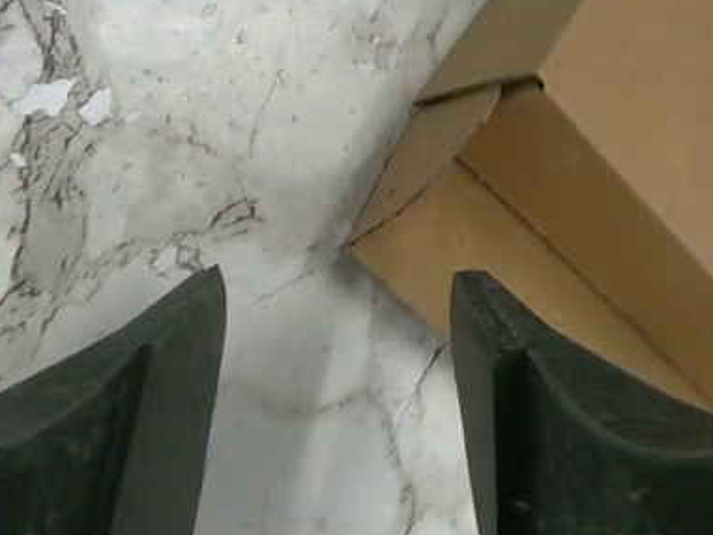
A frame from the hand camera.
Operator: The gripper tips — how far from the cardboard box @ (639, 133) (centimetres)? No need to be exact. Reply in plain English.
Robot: The gap between the jaw tips and the cardboard box @ (639, 133) is about 8 cm.
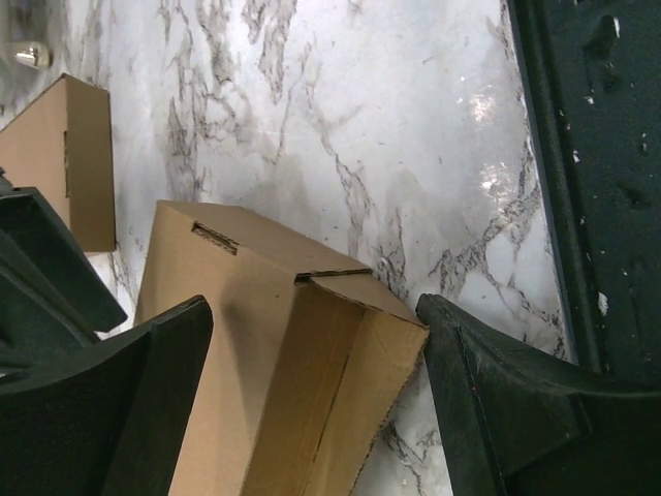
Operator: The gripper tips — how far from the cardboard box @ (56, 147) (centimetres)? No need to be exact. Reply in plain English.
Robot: The gap between the jaw tips and the cardboard box @ (56, 147) is about 27 cm.
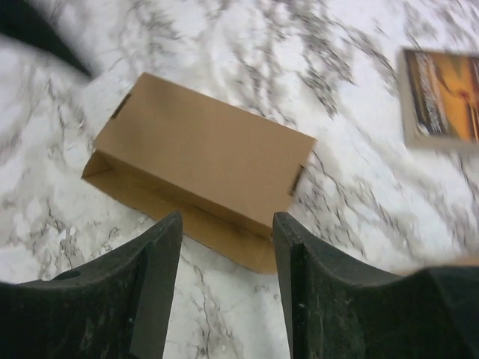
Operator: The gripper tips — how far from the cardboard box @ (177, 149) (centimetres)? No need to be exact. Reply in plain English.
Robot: The gap between the jaw tips and the cardboard box @ (177, 149) is about 13 cm.
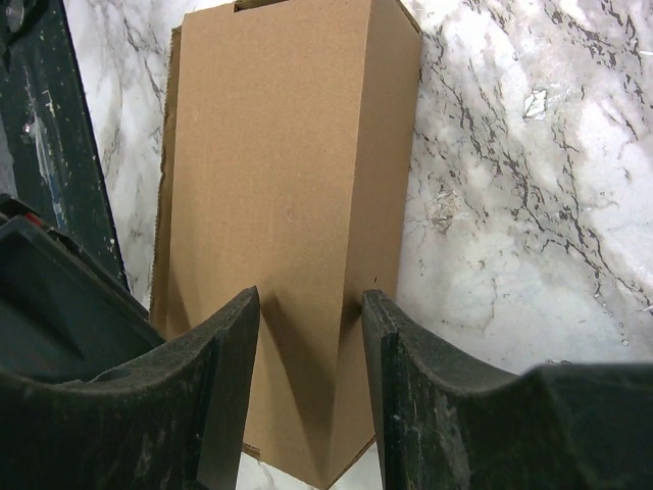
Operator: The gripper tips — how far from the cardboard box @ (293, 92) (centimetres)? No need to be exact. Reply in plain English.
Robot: The gap between the jaw tips and the cardboard box @ (293, 92) is about 7 cm.
